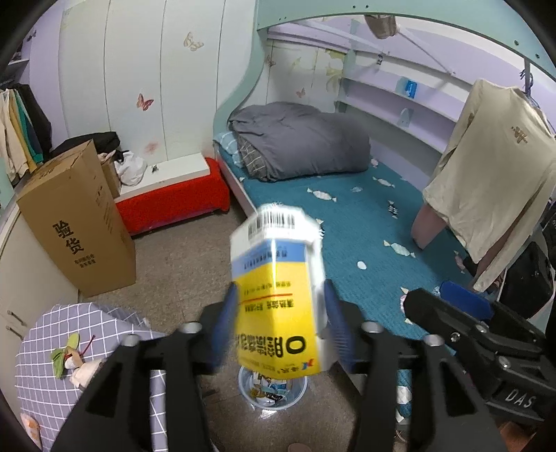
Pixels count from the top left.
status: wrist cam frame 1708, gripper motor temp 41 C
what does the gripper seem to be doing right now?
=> It seems to be holding a carton or packet above a round container on the floor.
Distance between the spot near (273, 395) and the yellow carton near (278, 306) please
In metres, please. Just the number.
=> 0.95
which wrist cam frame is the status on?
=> It's on frame 1708.
Between the spot at (274, 94) and the spot at (327, 174), how far is it (metres)? Just the number.
=> 0.81
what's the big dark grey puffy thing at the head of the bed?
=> It's a pillow.
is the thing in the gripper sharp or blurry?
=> It's blurry, while the room behind it is fairly sharp.
